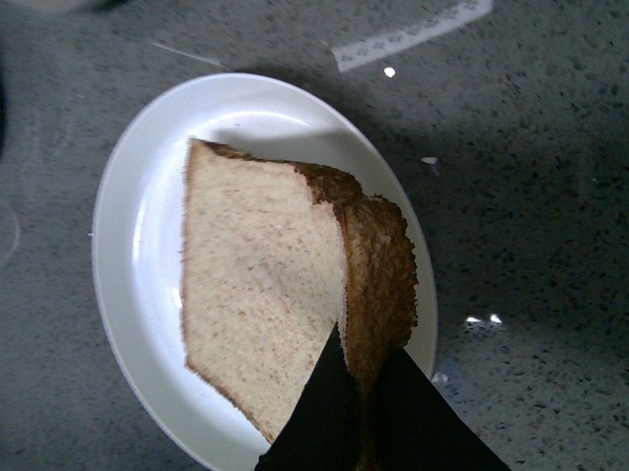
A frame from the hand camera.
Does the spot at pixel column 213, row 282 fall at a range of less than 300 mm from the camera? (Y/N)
Y.
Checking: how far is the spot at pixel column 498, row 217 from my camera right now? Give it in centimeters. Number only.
13.4
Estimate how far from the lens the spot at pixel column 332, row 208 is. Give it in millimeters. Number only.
94
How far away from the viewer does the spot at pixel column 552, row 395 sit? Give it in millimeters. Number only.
133
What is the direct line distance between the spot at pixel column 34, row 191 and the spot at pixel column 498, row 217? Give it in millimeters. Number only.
298
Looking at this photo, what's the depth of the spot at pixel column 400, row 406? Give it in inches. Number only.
2.7
